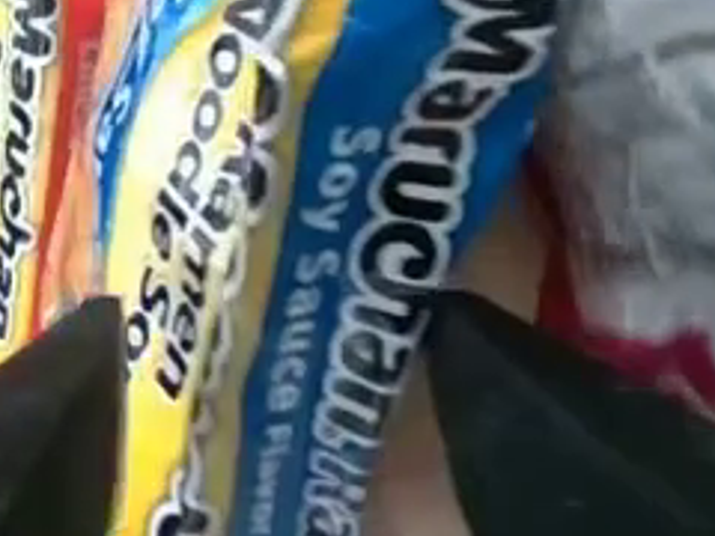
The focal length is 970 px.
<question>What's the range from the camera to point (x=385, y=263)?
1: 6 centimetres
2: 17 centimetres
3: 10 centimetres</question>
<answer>3</answer>
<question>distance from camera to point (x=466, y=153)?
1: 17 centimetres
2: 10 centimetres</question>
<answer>2</answer>
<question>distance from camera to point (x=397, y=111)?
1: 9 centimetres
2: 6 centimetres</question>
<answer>1</answer>
